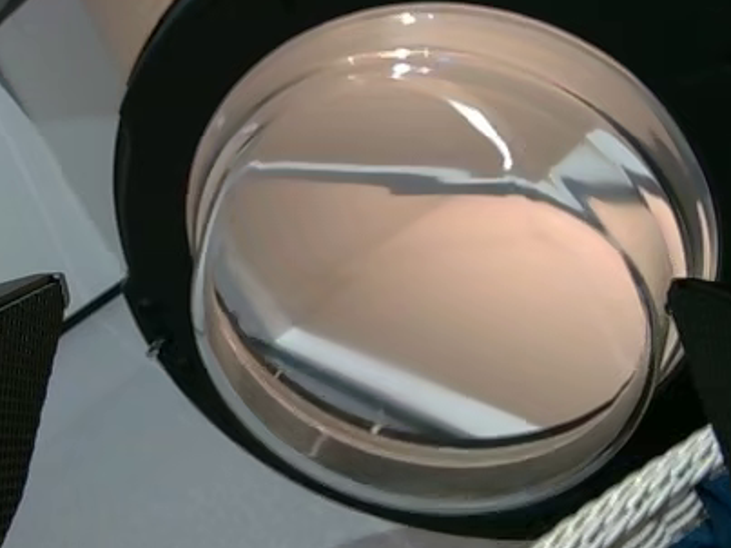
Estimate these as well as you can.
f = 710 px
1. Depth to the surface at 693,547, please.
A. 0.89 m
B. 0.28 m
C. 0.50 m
B
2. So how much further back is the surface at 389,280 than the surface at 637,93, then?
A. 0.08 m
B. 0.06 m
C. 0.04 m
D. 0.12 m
B
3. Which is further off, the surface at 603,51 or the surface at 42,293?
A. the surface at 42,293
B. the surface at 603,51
B
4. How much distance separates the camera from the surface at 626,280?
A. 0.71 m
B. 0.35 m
B
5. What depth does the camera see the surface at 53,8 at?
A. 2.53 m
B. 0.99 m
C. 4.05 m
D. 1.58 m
B
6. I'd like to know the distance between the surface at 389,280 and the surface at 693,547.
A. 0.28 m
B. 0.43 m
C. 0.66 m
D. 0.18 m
D
